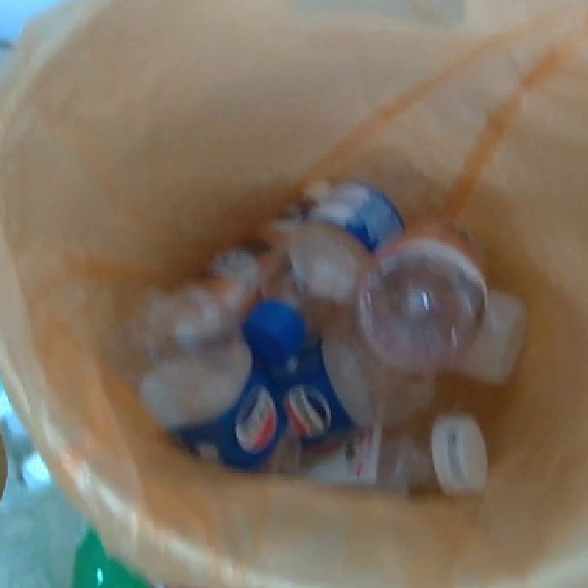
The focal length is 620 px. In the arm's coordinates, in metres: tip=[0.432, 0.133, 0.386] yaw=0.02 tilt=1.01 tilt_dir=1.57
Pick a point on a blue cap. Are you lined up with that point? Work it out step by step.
Blue cap: at (273, 331)
Where the gripper would land if it went straight down: (300, 505)
Error right in the picture ≈ -0.012 m
Error up in the picture ≈ 0.090 m
Picture right, in the arm's axes = (cos(yaw), sin(yaw)) = (cos(0.02), sin(0.02)) = (1.000, 0.020)
Picture up, in the arm's axes = (-sin(yaw), cos(yaw)) = (-0.020, 1.000)
Move = error right * picture right + error up * picture up = -0.012 * (1.000, 0.020) + 0.090 * (-0.020, 1.000) = (-0.014, 0.090) m
New position = tip + move = (0.432, 0.133) + (-0.014, 0.090) = (0.418, 0.223) m
Distance to move = sqrt((-0.014)^2 + 0.090^2) = 0.091 m
Lined up (within 0.02 m)? 0.091 >= 0.02, so no
